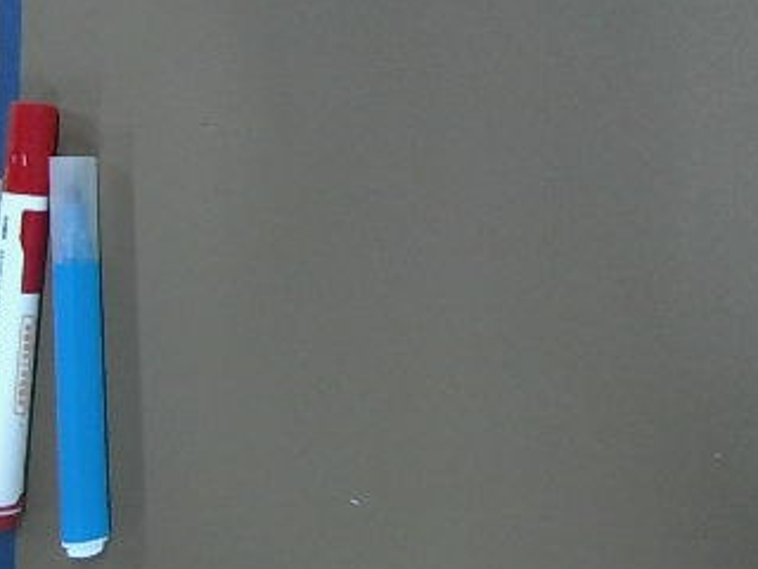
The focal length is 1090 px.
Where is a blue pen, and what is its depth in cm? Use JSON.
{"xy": [84, 378], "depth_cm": 36.4}
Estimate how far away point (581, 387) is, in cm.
34.0
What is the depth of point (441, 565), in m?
0.35
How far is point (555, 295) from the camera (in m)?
0.34
